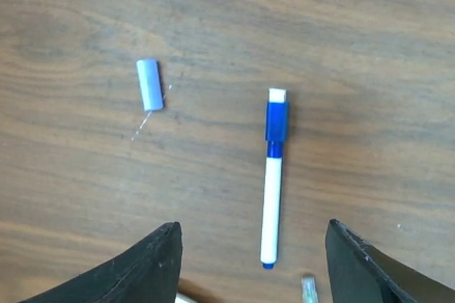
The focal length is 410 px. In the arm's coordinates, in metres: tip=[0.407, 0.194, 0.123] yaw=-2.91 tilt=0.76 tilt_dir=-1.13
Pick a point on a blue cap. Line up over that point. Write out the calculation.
Blue cap: at (147, 65)
Where the gripper would land: (286, 186)
Gap right in the picture: about -0.084 m
Gap up in the picture: about 0.072 m
Picture right, in the arm's axes = (cos(yaw), sin(yaw)) = (cos(-2.91), sin(-2.91)) = (-0.973, -0.230)
Picture up, in the arm's axes = (-sin(yaw), cos(yaw)) = (0.230, -0.973)
Move = gap right * picture right + gap up * picture up = -0.084 * (-0.973, -0.230) + 0.072 * (0.230, -0.973) = (0.098, -0.051) m
Goal = tip + move = (0.407, 0.194) + (0.098, -0.051) = (0.505, 0.143) m
Distance to move = sqrt(0.098^2 + (-0.051)^2) = 0.110 m
Already lined up (within 0.02 m)? 0.110 >= 0.02, so no
